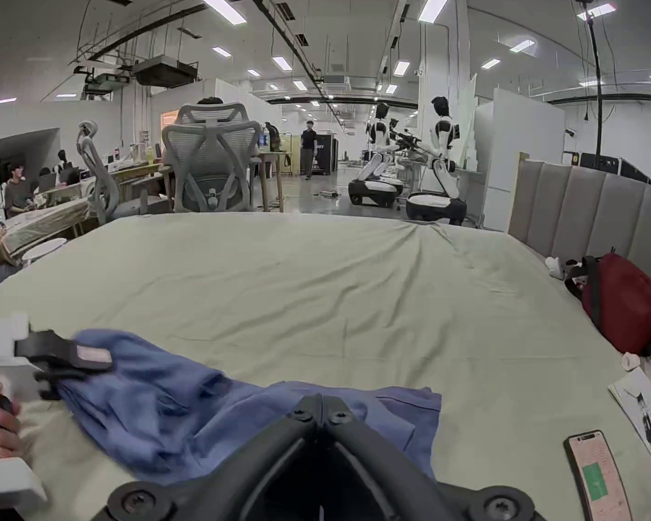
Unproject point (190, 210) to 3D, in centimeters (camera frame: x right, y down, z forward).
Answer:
(-75.8, -29.2, 133.6)

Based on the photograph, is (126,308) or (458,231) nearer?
(126,308)

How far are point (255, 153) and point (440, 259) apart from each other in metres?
1.36

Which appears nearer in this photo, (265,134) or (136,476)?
(136,476)

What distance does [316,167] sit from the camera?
700.6 centimetres

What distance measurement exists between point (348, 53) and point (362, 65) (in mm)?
575

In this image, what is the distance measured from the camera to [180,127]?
1027 mm

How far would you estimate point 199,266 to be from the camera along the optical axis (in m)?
0.57

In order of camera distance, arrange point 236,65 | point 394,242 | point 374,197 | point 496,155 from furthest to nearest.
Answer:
point 236,65 → point 374,197 → point 496,155 → point 394,242

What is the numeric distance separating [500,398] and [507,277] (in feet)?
1.42

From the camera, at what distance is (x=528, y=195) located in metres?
0.83

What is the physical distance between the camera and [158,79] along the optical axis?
479.5 centimetres

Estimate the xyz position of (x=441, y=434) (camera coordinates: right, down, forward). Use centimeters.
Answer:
(12.3, 18.0, 21.5)

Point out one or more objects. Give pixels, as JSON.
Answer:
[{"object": "phone", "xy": [599, 491]}]

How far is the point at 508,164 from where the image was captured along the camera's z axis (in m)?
2.44

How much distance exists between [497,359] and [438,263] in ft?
1.16

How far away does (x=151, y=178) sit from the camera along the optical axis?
4.876 ft

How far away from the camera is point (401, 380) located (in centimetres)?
28.9
